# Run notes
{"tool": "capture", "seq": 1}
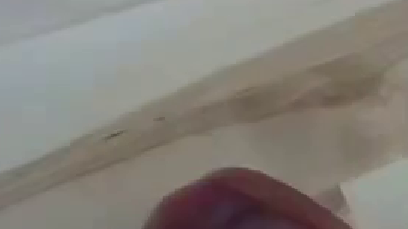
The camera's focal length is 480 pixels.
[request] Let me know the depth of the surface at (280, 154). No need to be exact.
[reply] 165mm.
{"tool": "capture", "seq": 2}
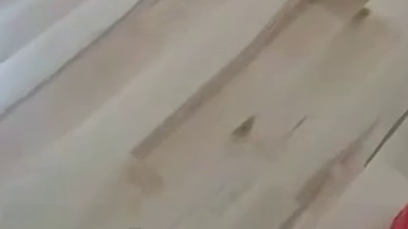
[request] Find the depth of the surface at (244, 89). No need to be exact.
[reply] 367mm.
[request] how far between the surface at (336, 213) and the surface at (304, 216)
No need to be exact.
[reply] 21mm.
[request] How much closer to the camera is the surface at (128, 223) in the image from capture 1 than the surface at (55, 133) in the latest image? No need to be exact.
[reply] 199mm.
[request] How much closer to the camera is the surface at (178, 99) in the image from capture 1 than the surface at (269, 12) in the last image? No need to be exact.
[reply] 233mm.
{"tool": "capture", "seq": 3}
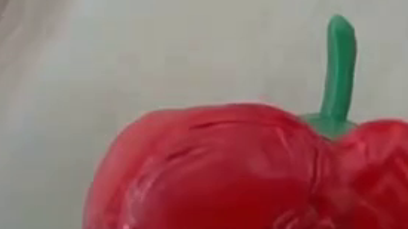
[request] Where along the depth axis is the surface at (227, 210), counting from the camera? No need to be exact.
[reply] 59mm.
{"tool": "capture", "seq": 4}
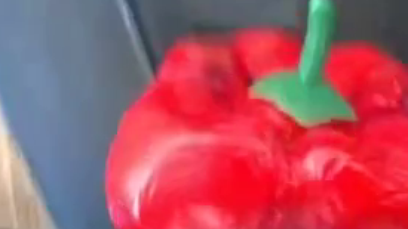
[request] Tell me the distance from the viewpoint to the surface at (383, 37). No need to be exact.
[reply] 130mm.
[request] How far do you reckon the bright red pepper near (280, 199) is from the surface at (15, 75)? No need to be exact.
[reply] 117mm.
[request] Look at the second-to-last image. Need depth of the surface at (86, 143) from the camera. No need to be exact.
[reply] 124mm.
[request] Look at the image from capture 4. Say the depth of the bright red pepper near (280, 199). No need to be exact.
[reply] 79mm.
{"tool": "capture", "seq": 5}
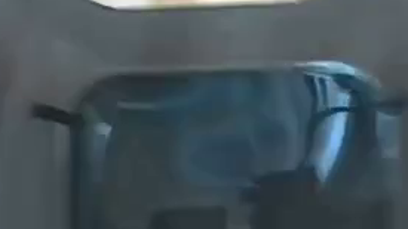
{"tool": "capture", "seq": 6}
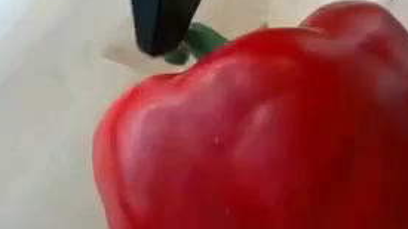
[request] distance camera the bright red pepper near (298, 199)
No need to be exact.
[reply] 69mm.
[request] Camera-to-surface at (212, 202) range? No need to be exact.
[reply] 73mm.
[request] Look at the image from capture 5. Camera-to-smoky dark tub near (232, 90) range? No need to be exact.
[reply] 186mm.
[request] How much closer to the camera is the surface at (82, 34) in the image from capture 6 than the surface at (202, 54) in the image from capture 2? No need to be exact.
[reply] 194mm.
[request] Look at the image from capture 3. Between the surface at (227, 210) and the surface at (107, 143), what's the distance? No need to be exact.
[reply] 70mm.
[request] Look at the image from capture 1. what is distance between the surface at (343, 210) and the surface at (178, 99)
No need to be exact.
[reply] 69mm.
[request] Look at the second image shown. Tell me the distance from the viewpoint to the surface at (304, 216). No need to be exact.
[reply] 308mm.
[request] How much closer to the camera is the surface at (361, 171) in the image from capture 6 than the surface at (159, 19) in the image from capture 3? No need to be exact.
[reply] 60mm.
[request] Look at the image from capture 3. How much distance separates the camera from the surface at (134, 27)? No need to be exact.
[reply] 130mm.
